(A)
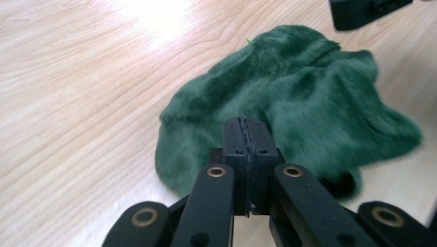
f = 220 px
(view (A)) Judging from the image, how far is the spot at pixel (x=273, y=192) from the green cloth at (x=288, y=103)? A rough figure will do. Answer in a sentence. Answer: The distance is about 10 cm.
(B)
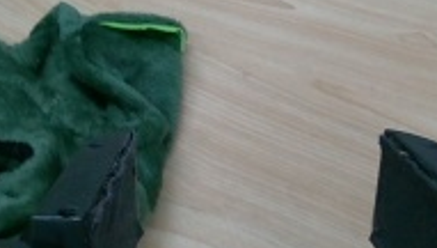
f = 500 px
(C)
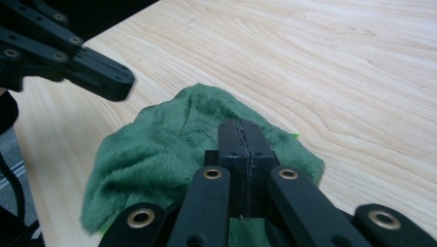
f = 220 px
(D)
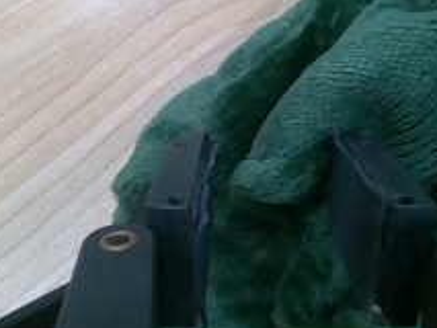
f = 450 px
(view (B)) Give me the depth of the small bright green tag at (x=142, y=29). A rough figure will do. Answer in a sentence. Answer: Its depth is about 25 cm.
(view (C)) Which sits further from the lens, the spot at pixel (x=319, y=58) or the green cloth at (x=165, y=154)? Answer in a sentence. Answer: I think the spot at pixel (x=319, y=58).
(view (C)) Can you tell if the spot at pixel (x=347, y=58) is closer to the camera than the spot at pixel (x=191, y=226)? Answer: no
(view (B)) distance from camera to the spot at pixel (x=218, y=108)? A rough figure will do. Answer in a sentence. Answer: The spot at pixel (x=218, y=108) sits about 25 cm away.
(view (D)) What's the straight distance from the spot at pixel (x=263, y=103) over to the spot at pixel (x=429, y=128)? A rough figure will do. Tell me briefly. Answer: About 6 cm.
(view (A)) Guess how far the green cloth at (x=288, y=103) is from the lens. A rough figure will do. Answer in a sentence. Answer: That's 16 cm.
